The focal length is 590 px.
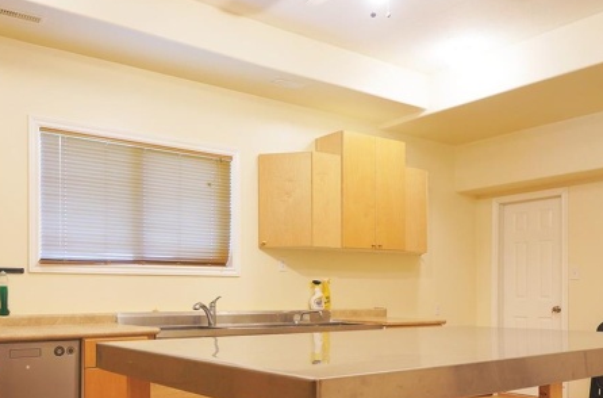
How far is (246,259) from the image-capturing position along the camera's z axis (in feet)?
15.0

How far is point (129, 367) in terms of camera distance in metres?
1.78

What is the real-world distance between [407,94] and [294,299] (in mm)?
1969

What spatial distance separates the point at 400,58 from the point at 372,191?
3.52 ft

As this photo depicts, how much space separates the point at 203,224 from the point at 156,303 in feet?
2.42

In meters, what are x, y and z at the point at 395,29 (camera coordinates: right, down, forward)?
(0.63, -1.18, 4.48)

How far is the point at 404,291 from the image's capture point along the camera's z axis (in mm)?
5860

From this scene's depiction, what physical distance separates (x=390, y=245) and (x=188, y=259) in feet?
5.93

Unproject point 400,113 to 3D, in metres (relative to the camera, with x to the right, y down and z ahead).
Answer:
(0.84, -0.74, 5.51)

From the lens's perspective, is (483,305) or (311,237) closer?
(311,237)

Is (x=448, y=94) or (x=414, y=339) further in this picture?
(x=448, y=94)

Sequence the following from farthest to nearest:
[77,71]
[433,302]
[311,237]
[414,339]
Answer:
[433,302] → [311,237] → [77,71] → [414,339]

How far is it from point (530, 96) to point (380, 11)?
1555mm

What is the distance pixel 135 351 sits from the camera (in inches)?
69.7

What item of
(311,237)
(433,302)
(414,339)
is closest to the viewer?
(414,339)

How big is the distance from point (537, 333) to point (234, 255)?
2.38 m

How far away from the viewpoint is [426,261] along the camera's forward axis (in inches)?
241

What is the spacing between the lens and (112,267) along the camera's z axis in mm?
3787

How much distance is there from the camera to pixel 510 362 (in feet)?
5.66

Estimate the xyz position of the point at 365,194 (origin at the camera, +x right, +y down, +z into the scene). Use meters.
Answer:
(0.51, -0.02, 5.02)

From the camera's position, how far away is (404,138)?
19.9ft

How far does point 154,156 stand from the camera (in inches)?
164

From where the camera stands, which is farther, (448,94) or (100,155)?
(448,94)
